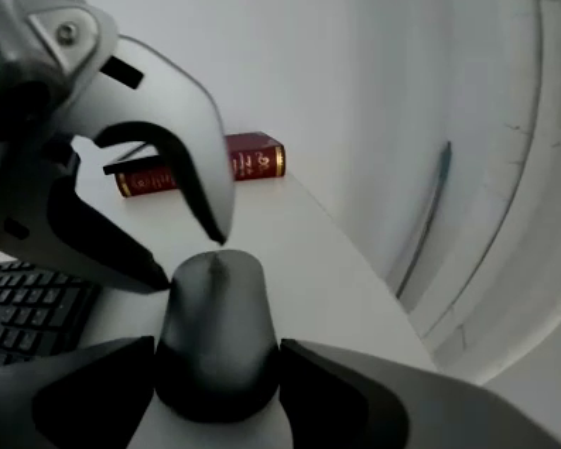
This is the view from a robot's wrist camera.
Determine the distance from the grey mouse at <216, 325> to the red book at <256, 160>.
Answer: 27.5 cm
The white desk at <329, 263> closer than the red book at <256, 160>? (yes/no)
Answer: yes
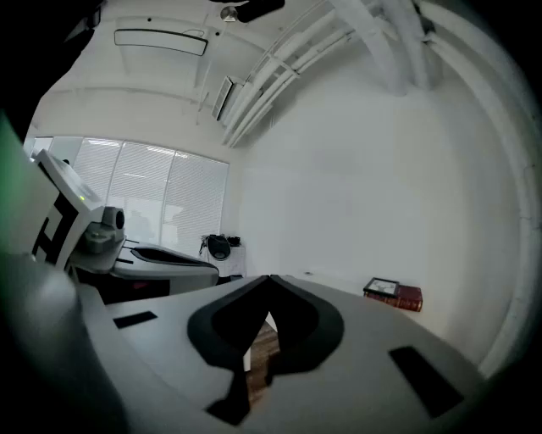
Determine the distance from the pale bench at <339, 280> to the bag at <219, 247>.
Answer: 150.3 cm
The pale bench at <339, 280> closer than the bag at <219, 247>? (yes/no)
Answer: yes
